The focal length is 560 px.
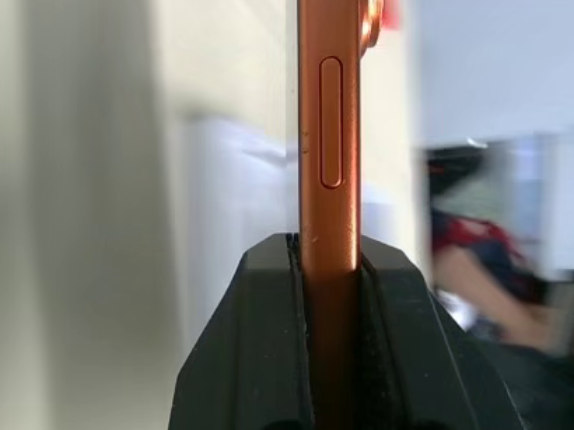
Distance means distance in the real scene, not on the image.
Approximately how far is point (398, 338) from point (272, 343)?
0.01 metres

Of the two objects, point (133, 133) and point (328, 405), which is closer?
point (328, 405)

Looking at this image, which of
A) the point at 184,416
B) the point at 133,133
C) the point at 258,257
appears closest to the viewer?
the point at 184,416

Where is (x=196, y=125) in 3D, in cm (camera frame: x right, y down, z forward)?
(-3.7, -3.7, 22.4)

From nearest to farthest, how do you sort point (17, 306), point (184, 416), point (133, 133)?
point (184, 416), point (17, 306), point (133, 133)

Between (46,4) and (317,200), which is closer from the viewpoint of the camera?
(317,200)

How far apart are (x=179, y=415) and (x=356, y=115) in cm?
4.4

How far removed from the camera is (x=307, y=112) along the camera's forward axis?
0.08 meters

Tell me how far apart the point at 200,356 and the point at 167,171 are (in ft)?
0.48

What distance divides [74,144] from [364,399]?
0.401 ft

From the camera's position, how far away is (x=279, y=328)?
0.219 ft

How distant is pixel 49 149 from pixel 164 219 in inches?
2.18

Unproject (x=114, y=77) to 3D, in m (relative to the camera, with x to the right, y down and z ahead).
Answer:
(-0.058, -0.046, 0.182)

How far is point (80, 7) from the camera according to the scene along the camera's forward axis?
6.68 inches

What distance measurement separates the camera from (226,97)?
0.812ft

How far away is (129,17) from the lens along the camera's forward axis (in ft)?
0.64

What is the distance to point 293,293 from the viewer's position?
7.3 centimetres

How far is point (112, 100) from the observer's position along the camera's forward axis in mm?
181

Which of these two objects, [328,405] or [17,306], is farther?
[17,306]

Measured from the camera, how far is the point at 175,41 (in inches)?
8.65

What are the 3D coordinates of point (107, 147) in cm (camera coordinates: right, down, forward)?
(-5.8, -2.2, 17.4)

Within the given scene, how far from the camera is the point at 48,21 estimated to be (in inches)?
6.14
